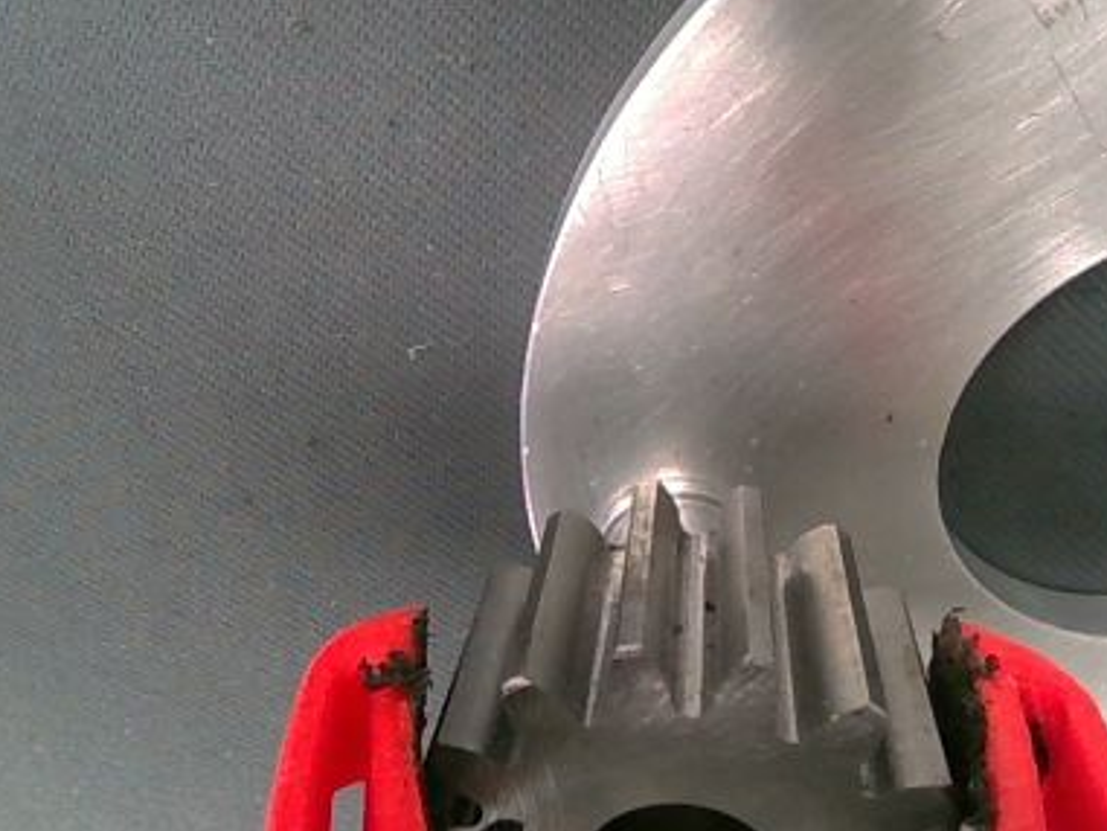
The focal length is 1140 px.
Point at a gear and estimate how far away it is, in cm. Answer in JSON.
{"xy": [698, 820], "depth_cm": 8.6}
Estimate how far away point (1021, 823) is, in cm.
7.2
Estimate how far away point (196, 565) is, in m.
0.14
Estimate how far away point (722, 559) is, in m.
0.09
